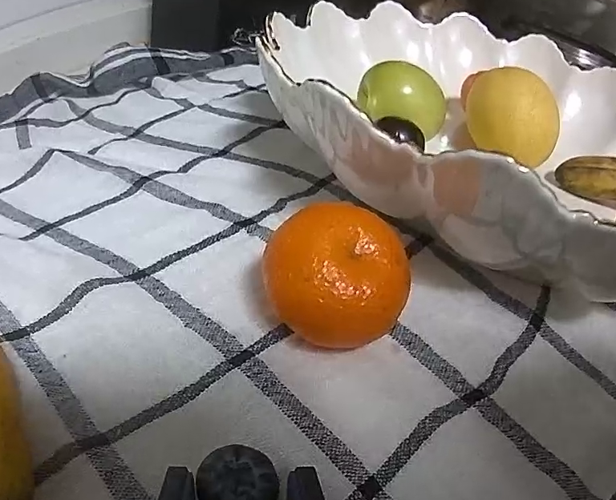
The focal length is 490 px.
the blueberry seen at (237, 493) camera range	10.8 centimetres
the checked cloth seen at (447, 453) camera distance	13.4 centimetres
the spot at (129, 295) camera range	17.3 centimetres
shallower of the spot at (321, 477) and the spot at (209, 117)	The spot at (321, 477)
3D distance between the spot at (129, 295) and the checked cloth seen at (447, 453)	12.3 centimetres
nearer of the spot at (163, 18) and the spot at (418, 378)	The spot at (418, 378)
